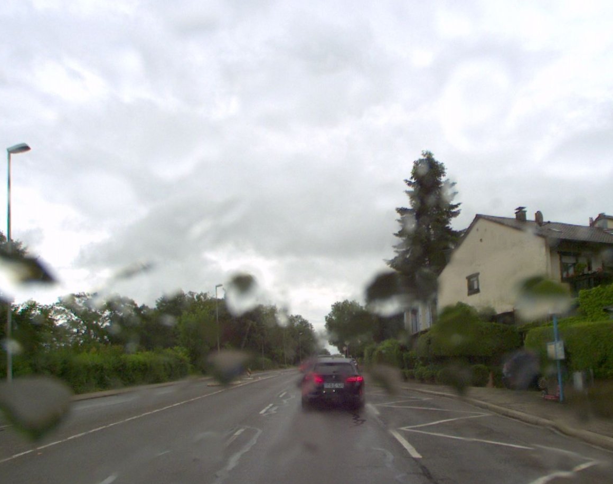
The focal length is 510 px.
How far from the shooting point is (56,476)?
20.7ft

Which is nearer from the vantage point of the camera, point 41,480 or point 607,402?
point 41,480

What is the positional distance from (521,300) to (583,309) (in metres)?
4.19

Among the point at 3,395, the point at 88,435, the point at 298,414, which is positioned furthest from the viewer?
the point at 3,395

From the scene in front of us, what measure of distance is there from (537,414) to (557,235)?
57.2ft

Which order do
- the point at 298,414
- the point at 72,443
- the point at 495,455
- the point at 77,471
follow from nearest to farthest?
the point at 77,471, the point at 495,455, the point at 72,443, the point at 298,414

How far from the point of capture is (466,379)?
22788mm

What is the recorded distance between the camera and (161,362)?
41.2 meters

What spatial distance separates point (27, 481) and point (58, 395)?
21.7 metres

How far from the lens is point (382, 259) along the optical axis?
4443 centimetres

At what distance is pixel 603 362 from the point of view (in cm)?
1147

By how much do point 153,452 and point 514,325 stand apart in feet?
66.3

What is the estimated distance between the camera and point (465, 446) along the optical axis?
307 inches

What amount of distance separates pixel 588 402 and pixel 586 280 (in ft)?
49.1

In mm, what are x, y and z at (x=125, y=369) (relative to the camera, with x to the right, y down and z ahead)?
(-12201, 8520, 33859)

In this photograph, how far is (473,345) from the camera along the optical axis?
2333 centimetres

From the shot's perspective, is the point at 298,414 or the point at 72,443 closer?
the point at 72,443

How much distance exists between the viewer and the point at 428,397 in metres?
17.4

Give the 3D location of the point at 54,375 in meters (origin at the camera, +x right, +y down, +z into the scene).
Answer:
(-12.53, 6.57, 24.96)

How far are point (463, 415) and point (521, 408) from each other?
1.43 m

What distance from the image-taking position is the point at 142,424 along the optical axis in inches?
453

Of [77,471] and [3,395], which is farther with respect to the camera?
[3,395]

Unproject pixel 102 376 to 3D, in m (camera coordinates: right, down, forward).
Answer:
(-12.52, 8.22, 30.80)
